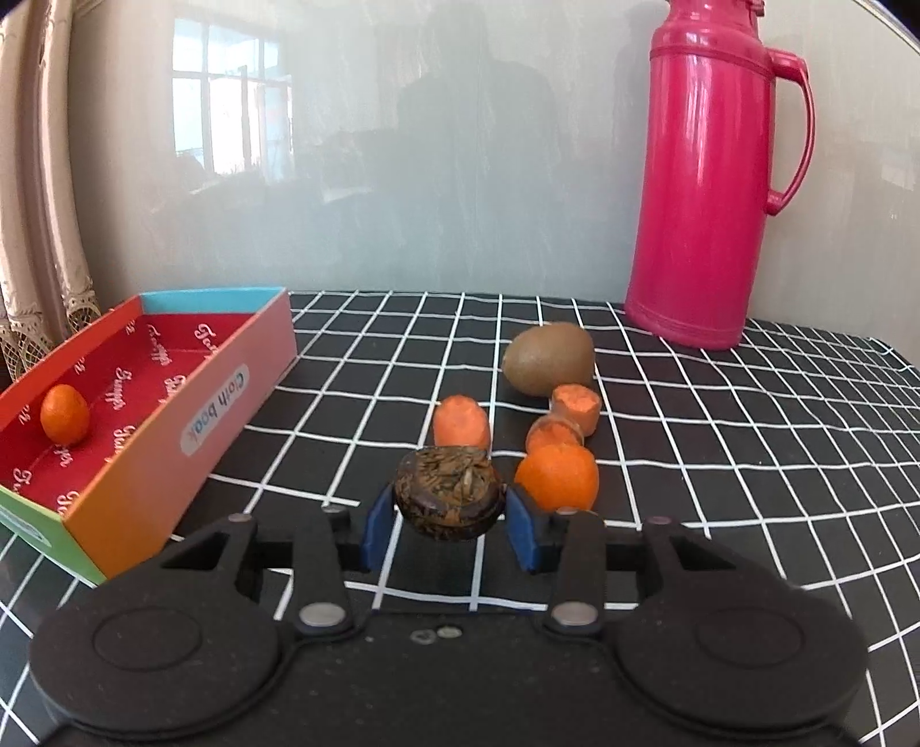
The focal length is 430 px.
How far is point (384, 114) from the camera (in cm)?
39.1
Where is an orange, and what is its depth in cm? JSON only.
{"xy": [560, 476], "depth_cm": 18.0}
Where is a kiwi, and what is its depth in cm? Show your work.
Location: (547, 356)
Edge pixels: (502, 370), (594, 351)
Apparent size = sqrt((594 - 502)^2 + (370 - 351)^2) = 94 px
Physical size ≈ 6.1 cm
Depth = focal length * physical size / apparent size = 430 * 6.1 / 94 = 27.9 cm
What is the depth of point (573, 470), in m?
0.181
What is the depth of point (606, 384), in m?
0.300
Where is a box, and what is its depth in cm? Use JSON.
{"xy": [171, 372], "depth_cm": 30.6}
